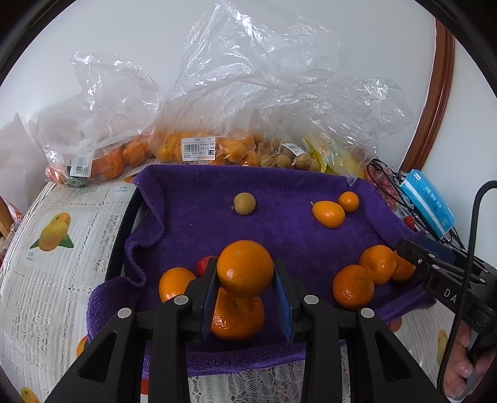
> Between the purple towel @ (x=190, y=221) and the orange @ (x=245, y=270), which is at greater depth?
It would be the purple towel.
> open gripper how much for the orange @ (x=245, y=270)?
Best guess: 3.1 cm.
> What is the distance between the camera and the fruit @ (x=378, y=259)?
15.2 cm, roughly.
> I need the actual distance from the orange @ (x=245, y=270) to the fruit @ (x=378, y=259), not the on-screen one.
I get 14.5 cm.
